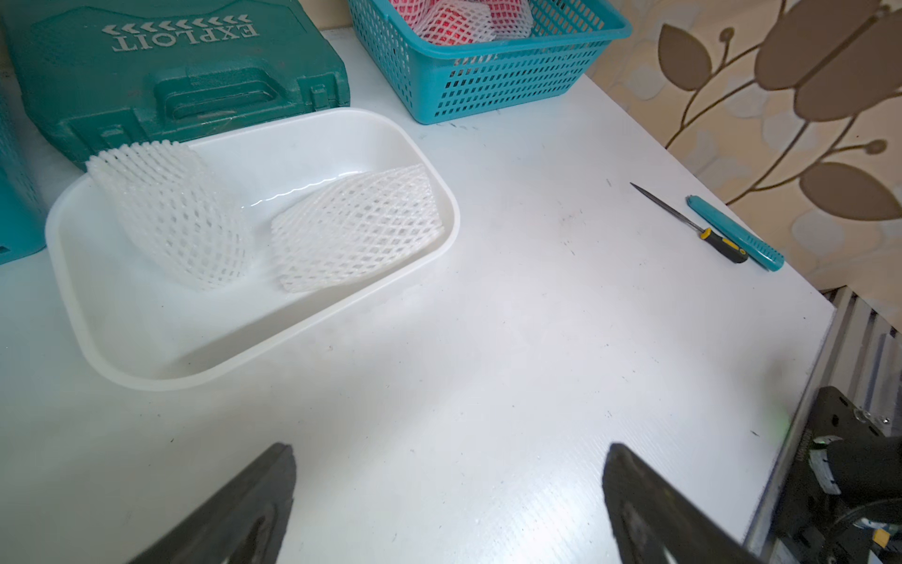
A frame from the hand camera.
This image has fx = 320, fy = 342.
> What lateral offset separates the white tub at (452, 219) from the gripper's fingertips?
right: 0.2 cm
> Measured only along the gripper's pointing direction, how far away from the fingertips is the white tub at (452, 219)?
18.9 cm
> in gripper frame, up/down to the white tub at (452, 219)?
up: 1.2 cm
